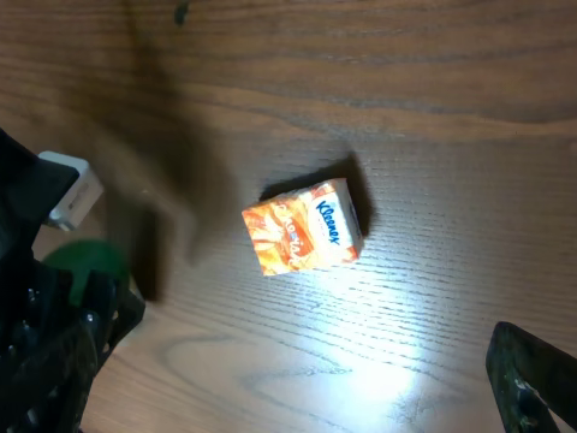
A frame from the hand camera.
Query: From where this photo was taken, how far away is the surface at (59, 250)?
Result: 305 mm.
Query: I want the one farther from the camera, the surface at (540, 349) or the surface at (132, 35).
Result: The surface at (132, 35).
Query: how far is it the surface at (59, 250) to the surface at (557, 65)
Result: 354 mm.
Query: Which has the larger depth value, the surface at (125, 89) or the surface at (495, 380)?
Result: The surface at (125, 89).
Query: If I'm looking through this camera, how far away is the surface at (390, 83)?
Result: 238 mm.
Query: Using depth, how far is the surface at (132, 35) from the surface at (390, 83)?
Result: 198 mm.
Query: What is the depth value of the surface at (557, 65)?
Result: 205 mm.
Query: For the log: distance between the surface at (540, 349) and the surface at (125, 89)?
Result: 323 mm.
